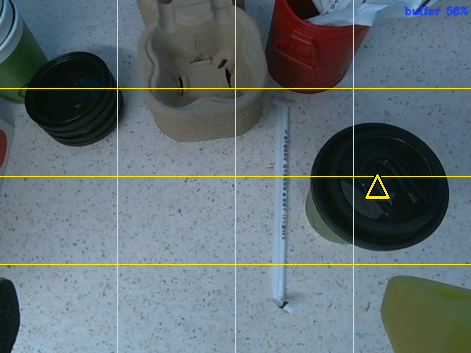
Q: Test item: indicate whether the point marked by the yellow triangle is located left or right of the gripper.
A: right
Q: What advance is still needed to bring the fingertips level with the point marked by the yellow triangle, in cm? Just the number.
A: 14.2
